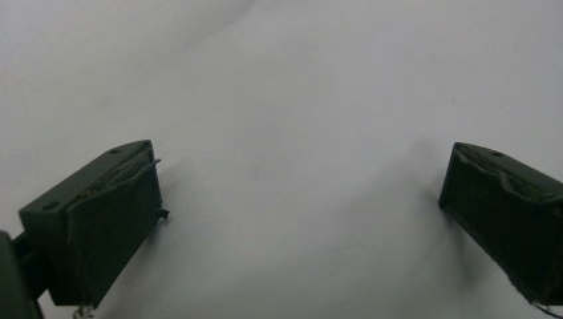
(1) Of point (214, 201) and point (476, 188), which has the smaller depth?
Solution: The closer one is point (476, 188).
(2) What's the camera depth reading for point (259, 17)?
Solution: Roughly 12.8 centimeters.
(3) Give me the depth of point (278, 188).
Solution: I'd say 9.7 centimeters.
(4) Estimate how far from the lens point (247, 286) is.
Solution: Approximately 8.5 centimeters.
(5) Any idea how far point (223, 25) is from point (278, 188)?
Solution: I get 7.7 centimeters.
(6) From the camera, how far is point (388, 106)?
Solution: 11.1 centimeters or so.
(7) Measure the straight-line distance from point (476, 188) to point (247, 286).
Solution: 6.8 centimeters
(8) Between point (388, 106) and point (259, 17), how far is it?
Solution: roughly 6.9 centimeters
